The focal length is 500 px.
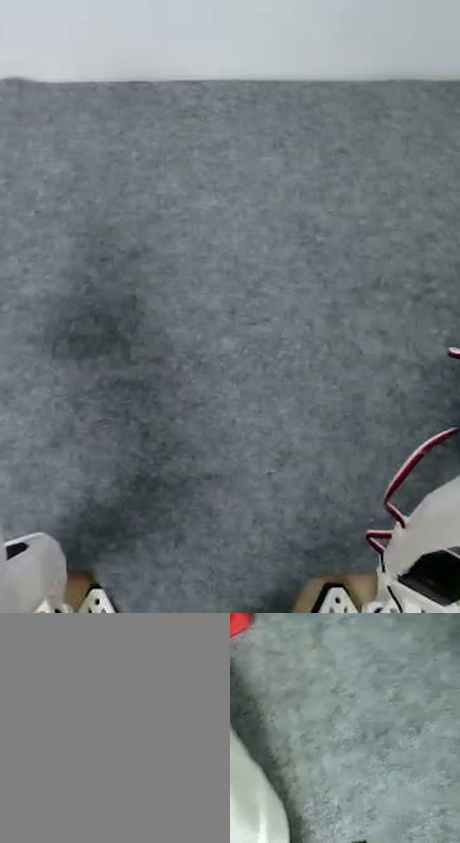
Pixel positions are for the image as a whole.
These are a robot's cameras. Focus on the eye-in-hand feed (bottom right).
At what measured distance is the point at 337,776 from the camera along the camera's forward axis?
0.23 meters

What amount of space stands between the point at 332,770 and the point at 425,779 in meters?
0.04

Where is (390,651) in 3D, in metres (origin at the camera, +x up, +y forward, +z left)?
(0.033, 0.219, -0.020)

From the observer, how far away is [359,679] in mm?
223

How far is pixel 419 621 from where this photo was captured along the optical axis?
0.707 feet

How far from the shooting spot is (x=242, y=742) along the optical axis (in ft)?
0.77

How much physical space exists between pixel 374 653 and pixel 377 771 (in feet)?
0.17

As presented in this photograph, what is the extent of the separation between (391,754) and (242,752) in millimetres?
65

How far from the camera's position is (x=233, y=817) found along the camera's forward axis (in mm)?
201

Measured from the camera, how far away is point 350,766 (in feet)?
0.76

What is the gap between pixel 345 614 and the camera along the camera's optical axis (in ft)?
0.72

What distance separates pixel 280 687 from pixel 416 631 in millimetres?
65

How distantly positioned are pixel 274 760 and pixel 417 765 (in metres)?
0.07

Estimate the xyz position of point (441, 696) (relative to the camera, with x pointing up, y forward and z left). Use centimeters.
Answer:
(1.4, 21.9, -4.3)

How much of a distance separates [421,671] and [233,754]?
0.283ft

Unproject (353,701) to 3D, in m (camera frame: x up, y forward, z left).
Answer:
(0.012, 0.225, -0.004)

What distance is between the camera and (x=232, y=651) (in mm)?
229

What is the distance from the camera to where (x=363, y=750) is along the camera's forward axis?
22.8 cm
